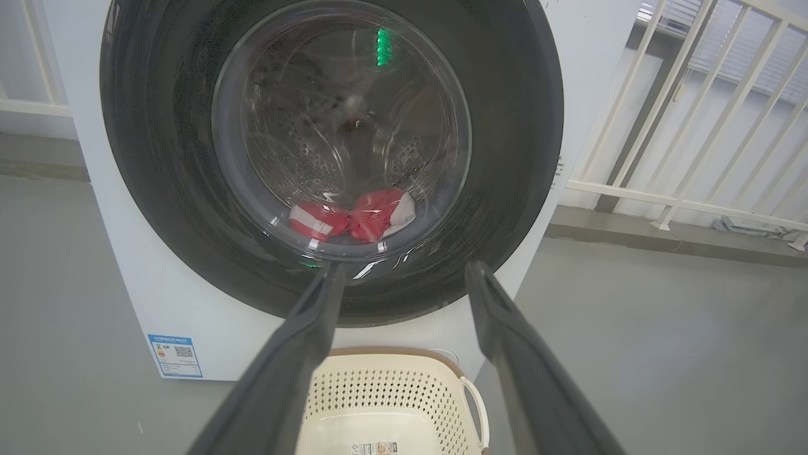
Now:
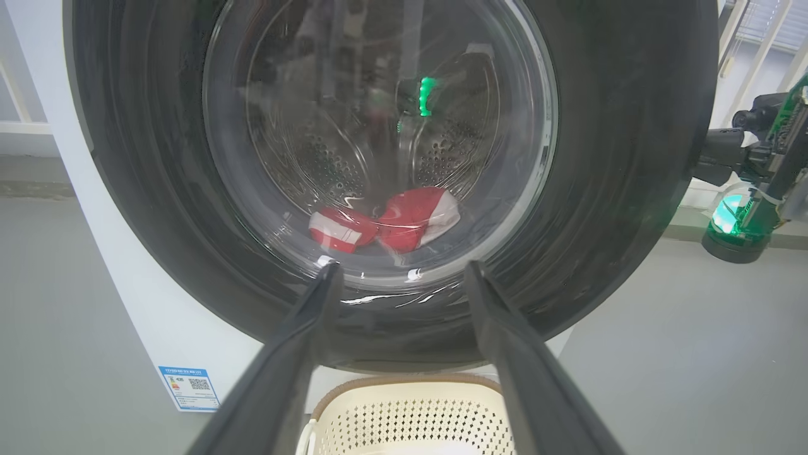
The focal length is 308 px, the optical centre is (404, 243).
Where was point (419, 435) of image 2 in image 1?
[378, 402]
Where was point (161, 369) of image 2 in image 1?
[150, 337]
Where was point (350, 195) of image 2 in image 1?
[326, 190]
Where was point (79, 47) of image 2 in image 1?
[118, 68]
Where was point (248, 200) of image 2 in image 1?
[240, 192]
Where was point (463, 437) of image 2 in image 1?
[416, 404]
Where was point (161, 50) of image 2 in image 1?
[181, 72]
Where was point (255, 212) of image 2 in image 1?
[246, 202]
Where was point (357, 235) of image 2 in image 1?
[330, 228]
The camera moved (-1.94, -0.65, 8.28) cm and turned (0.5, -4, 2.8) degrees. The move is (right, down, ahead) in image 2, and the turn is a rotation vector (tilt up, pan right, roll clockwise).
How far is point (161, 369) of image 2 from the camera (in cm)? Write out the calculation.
Match in image 1: (150, 337)
Lens distortion: too large to triangulate
Estimated depth ≈ 43.8 cm
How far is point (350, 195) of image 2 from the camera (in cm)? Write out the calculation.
Match in image 1: (326, 190)
Lens distortion: small
Without the rotation = (326, 190) rotated by (-0.5, 4, -2.8) degrees = (346, 197)
Disparity in x = 346 − 350 = -4 px, too small to triangulate
Estimated depth ≈ 39.6 cm
